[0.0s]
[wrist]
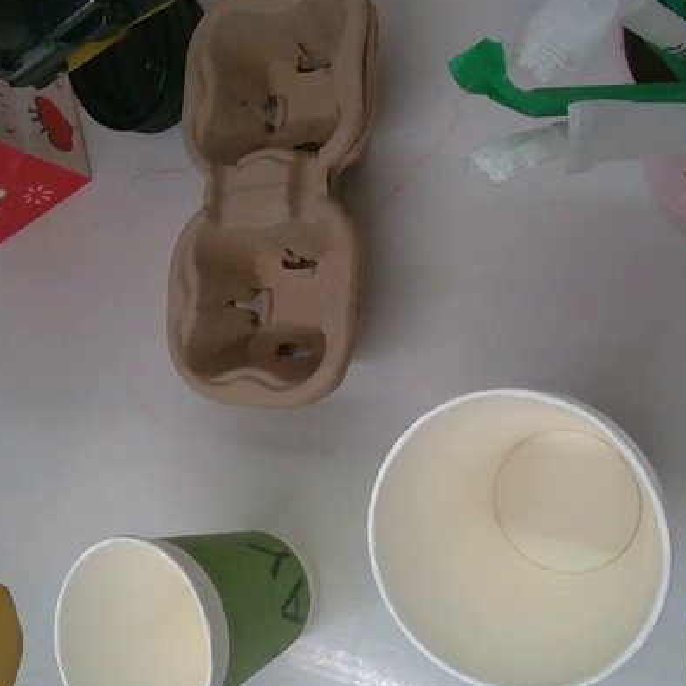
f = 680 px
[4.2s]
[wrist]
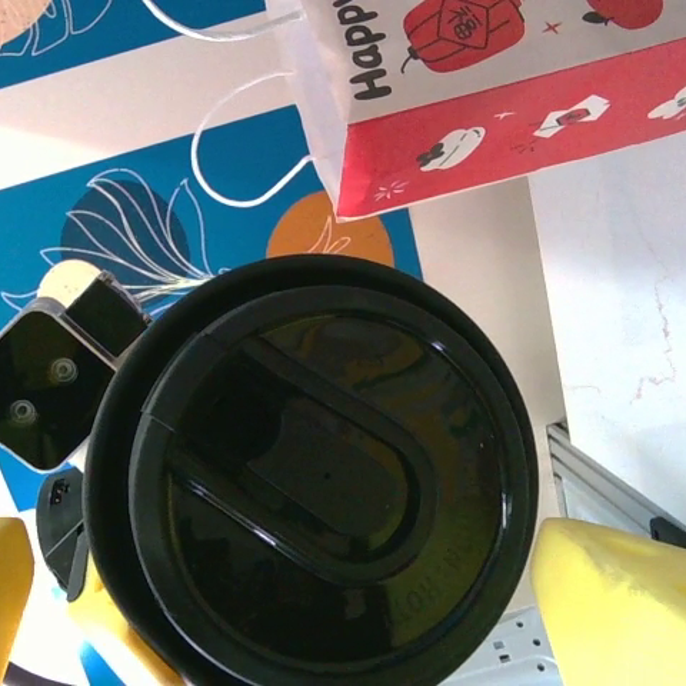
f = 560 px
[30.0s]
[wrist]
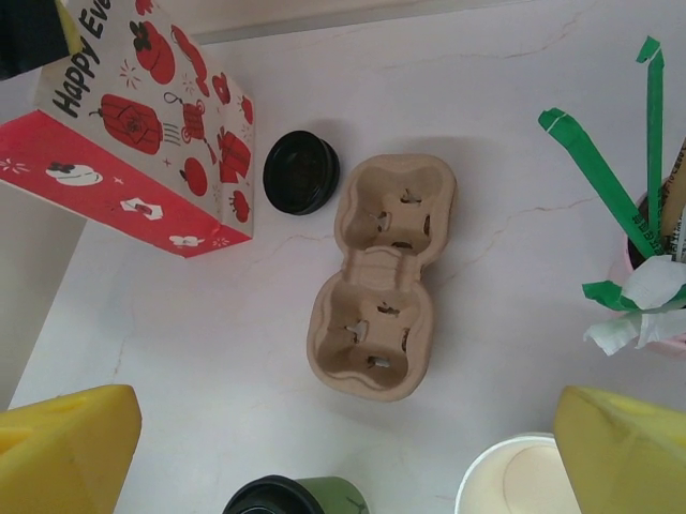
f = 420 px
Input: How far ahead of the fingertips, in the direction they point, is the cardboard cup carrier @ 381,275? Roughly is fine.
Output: approx. 24 centimeters
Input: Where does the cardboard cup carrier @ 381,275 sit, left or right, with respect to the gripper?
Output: right
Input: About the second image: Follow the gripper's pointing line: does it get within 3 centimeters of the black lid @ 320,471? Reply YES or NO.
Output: YES
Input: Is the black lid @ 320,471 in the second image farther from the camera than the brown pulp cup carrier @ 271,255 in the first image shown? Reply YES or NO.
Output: NO
